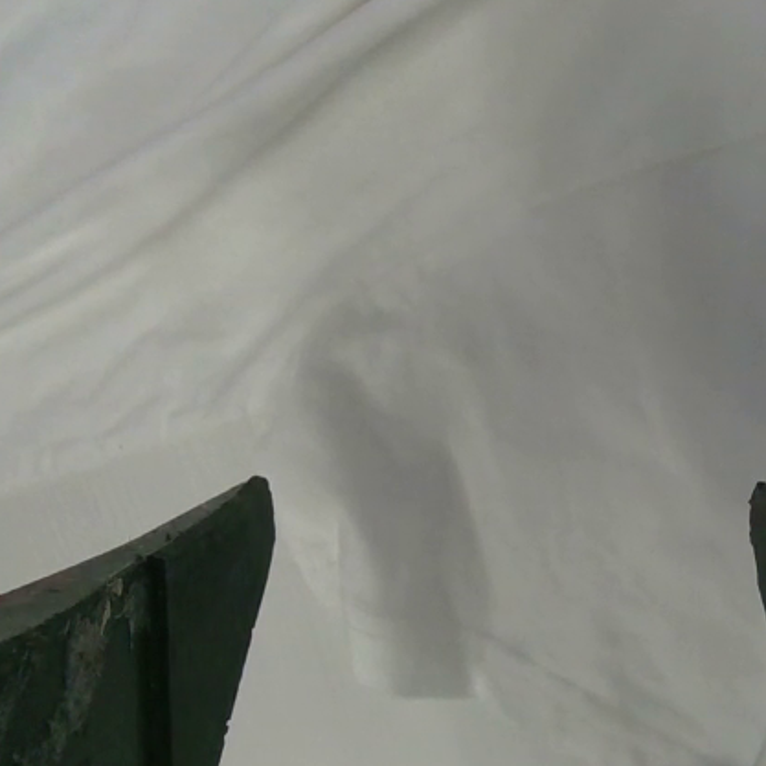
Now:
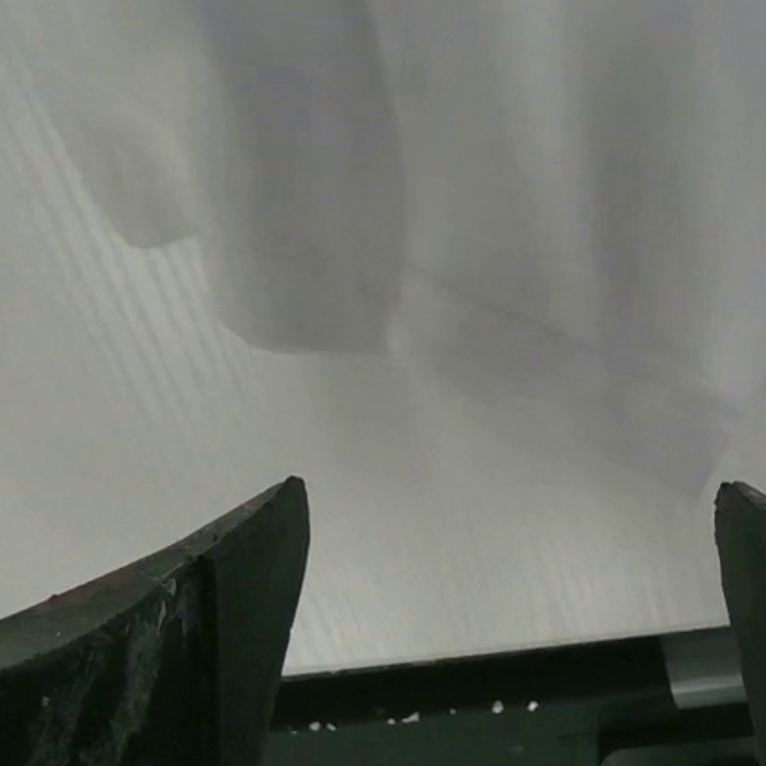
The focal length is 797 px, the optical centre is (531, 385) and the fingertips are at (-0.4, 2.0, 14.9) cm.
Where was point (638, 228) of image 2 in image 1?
[643, 625]
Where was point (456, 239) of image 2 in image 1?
[517, 620]
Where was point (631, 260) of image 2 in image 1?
[640, 648]
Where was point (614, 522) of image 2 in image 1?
out of view
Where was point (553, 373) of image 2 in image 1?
[589, 725]
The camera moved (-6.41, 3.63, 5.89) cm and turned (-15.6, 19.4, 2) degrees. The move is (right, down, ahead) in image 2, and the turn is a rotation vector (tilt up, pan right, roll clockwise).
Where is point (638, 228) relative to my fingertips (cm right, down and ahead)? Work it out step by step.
Match in image 1: (643, 625)
Lens distortion: small
Corrected for the turn = (643, 625) rotated by (15.6, -19.4, -2) degrees = (374, 401)
Shift in x = 374 - 638 = -264 px
Pixels from centre = 374 - 531 = -157 px
Depth = (focal length * move right - pixels from centre * move ahead) / shift = (797 * (-6.41) - (-157) * 5.89) / (-264) = (-5108.77 - (-924.73)) / (-264) = -4184.04 / (-264) = 15.8 cm
Right of the camera = (x - centre x) * depth / focal length = (638 - 531) * 15.8 / 797 = 2.1 cm
Down from the camera = (y - centre y) * depth / focal length = (228 - 385) * 15.8 / 797 = -3.1 cm
Offset = (right, down, depth) - fingertips = (2.1, -3.1, 15.8) - (-0.4, 2.0, 14.9) = (2.5, -5.1, 0.9) cm
Between the fingers? no
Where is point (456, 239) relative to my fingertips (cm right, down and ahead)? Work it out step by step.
Match in image 1: (517, 620)
Lens distortion: small
Corrected for the turn = (517, 620) rotated by (15.6, -19.4, -2) degrees = (244, 407)
Shift in x = 244 - 456 = -212 px
Pixels from centre = 244 - 531 = -287 px
Depth = (focal length * move right - pixels from centre * move ahead) / shift = (797 * (-6.41) - (-287) * 5.89) / (-212) = (-5108.77 - (-1690.43)) / (-212) = -3418.34 / (-212) = 16.1 cm
Right of the camera = (x - centre x) * depth / focal length = (456 - 531) * 16.1 / 797 = -1.5 cm
Down from the camera = (y - centre y) * depth / focal length = (239 - 385) * 16.1 / 797 = -2.9 cm
Offset = (right, down, depth) - fingertips = (-1.5, -2.9, 16.1) - (-0.4, 2.0, 14.9) = (-1.1, -4.9, 1.2) cm
Between the fingers? no
